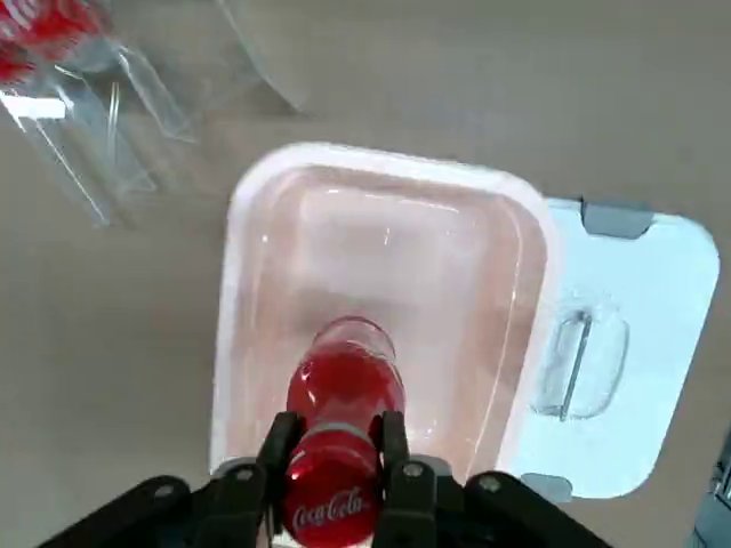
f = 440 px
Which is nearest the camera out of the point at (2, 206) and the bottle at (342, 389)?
The bottle at (342, 389)

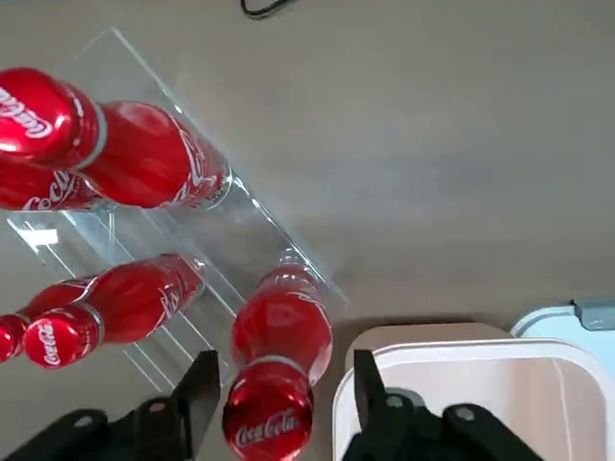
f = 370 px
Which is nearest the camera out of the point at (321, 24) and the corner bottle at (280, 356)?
The corner bottle at (280, 356)

